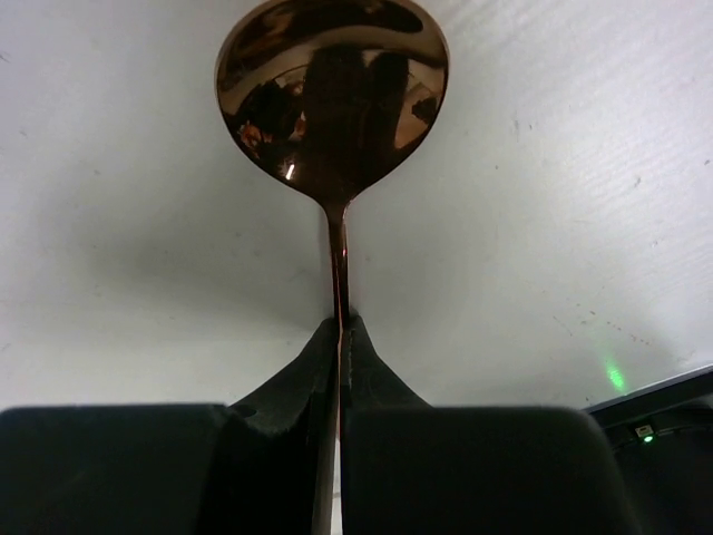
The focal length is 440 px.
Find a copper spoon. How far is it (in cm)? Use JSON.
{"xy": [330, 86], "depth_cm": 9.1}
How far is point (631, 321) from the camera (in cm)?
17.3
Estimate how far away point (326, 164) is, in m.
0.102
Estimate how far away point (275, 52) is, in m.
0.085
